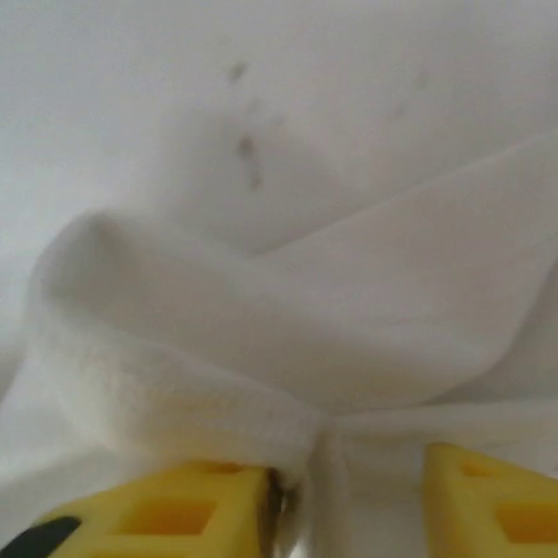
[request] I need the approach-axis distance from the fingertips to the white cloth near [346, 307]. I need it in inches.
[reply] 0.4 in along the approach axis.
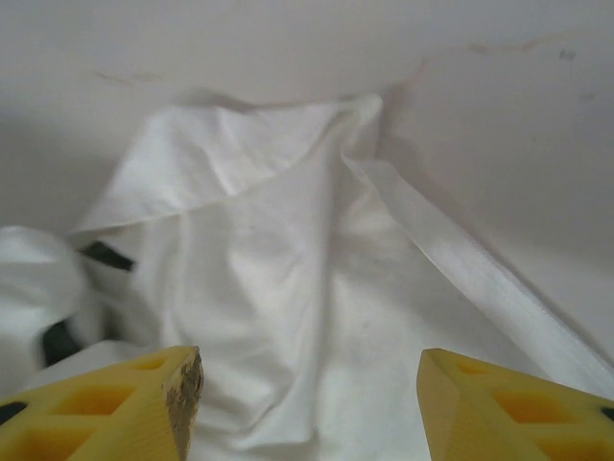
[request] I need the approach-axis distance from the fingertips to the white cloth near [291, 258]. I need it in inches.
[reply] 3.8 in along the approach axis.
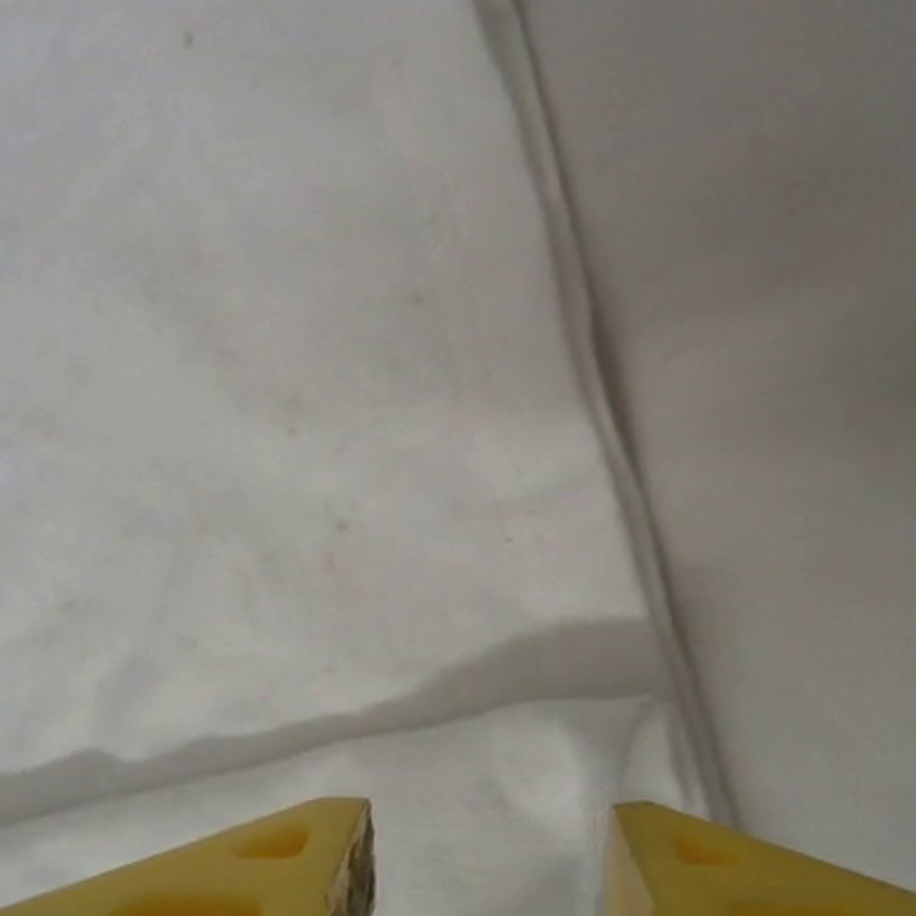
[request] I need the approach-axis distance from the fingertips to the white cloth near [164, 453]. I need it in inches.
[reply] 3.6 in along the approach axis.
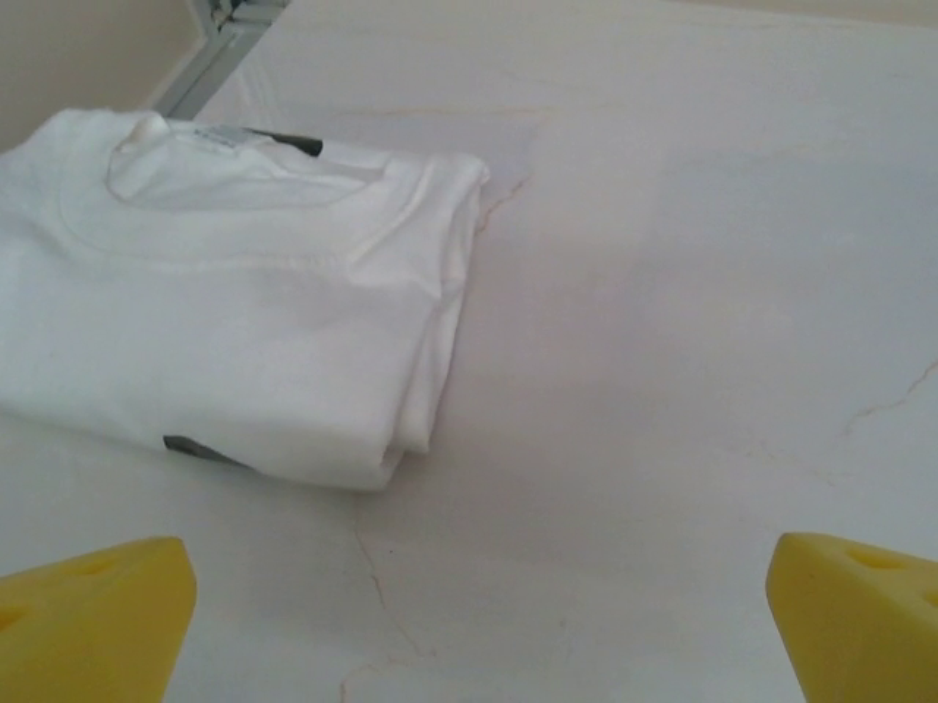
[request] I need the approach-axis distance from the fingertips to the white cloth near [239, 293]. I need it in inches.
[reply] 4.9 in along the approach axis.
